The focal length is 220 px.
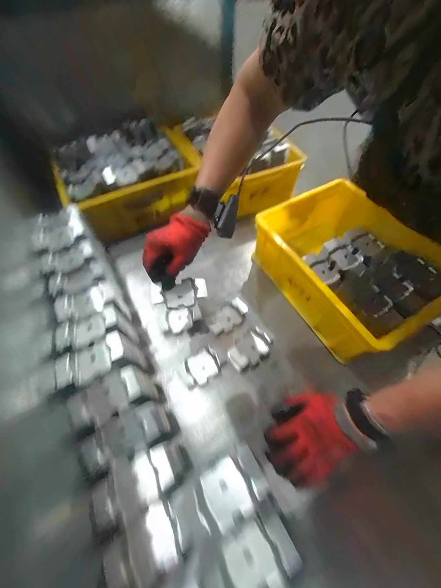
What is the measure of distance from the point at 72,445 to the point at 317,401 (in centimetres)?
36.8

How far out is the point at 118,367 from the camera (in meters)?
0.311

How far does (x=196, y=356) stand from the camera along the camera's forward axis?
0.435 metres

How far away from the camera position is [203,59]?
0.641 m

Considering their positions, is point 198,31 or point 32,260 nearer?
point 32,260

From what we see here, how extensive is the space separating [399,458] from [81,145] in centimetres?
93.1

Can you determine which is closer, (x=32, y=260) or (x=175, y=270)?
(x=175, y=270)

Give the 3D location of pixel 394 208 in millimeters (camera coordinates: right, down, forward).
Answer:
(332, -164, 421)

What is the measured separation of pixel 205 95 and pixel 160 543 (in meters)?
1.048

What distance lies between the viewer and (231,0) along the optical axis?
1.893ft

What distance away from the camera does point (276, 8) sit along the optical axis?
0.215 meters

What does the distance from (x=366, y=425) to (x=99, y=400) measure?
0.383 m

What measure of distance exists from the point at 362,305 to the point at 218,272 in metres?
0.310

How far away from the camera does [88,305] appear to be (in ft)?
1.281

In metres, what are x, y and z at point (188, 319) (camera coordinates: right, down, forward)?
(-0.067, 0.054, 0.463)

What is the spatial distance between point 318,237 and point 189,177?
14.76 inches

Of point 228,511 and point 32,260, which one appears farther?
point 32,260

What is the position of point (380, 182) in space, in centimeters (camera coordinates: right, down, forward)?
(30.3, -21.1, 41.9)

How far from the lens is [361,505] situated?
0.804 ft

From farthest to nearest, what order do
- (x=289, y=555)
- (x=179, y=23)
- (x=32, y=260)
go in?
(x=179, y=23) > (x=32, y=260) > (x=289, y=555)

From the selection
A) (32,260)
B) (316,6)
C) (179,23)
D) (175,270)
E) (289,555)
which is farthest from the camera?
(179,23)

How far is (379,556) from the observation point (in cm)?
19.4

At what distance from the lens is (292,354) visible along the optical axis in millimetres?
445
